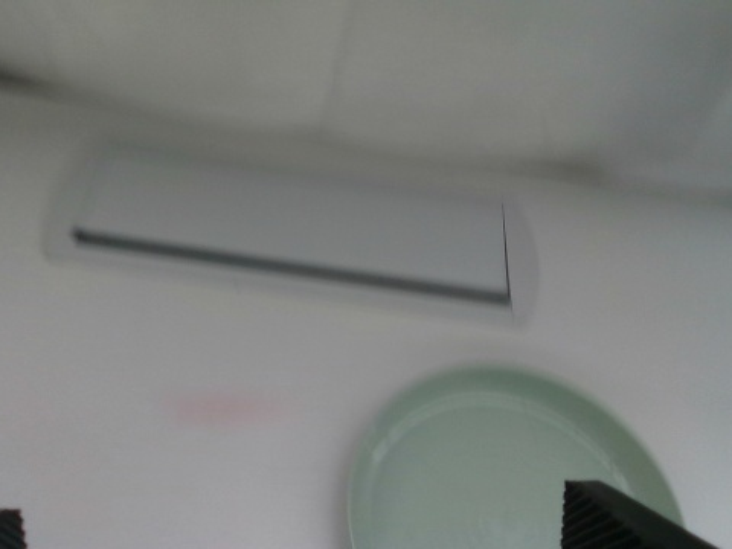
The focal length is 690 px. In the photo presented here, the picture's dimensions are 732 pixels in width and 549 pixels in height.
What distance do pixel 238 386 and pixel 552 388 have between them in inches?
7.43

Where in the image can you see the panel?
(298, 243)

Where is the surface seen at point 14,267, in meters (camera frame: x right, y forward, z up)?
(-0.225, 0.435, 0.004)

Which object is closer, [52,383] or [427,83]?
[52,383]

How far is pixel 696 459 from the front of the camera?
41.6cm

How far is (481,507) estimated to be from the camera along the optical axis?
0.376 metres

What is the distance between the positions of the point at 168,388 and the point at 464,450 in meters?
0.173

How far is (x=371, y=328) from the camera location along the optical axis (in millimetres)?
438

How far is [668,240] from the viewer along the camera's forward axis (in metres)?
0.534

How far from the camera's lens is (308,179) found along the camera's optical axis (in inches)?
20.32

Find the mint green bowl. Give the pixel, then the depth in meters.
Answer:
[511,467], 0.392 meters

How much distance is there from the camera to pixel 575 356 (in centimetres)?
45.4

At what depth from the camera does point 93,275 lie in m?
0.434

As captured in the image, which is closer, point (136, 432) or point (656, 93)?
point (136, 432)

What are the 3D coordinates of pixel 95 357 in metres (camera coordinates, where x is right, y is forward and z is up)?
(-0.159, 0.401, -0.049)

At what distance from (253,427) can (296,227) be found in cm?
15.6

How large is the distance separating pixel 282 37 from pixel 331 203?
0.125 metres

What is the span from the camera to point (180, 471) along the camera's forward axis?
1.207 ft
